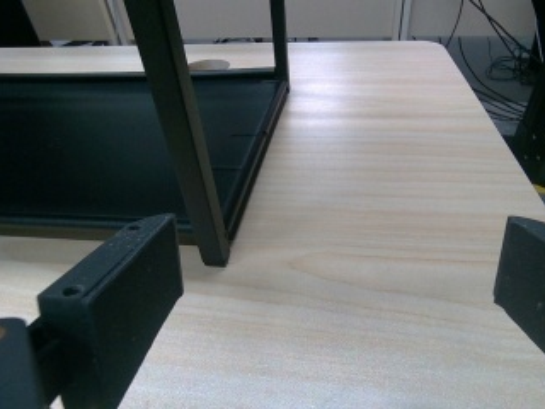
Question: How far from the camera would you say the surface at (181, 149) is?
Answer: Approx. 188 millimetres.

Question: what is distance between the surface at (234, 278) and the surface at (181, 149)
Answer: Approx. 81 millimetres.

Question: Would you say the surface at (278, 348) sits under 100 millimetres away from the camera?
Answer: No.

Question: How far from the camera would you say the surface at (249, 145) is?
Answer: Approx. 319 millimetres.

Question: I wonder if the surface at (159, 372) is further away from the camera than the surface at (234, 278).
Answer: No.

